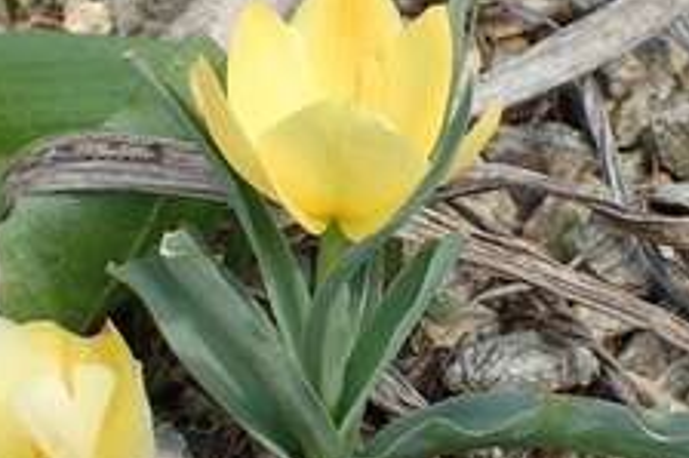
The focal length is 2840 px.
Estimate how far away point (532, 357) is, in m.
0.527
